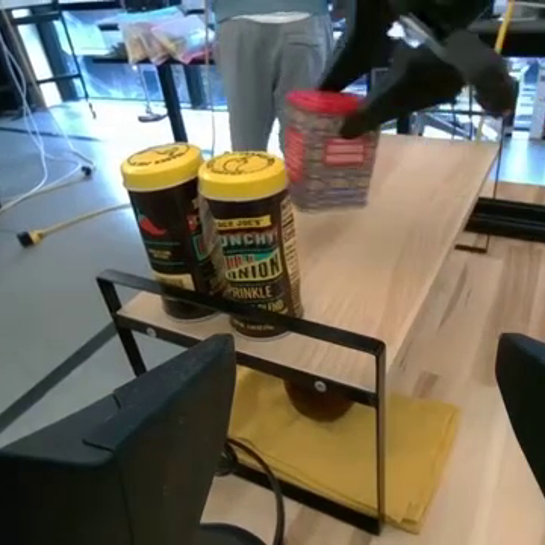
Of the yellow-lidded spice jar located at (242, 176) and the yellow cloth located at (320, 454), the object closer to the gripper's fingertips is the yellow-lidded spice jar.
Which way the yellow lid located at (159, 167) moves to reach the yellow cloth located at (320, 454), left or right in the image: right.
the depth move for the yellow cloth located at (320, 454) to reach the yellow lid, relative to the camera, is closer
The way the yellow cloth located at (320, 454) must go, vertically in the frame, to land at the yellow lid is up.
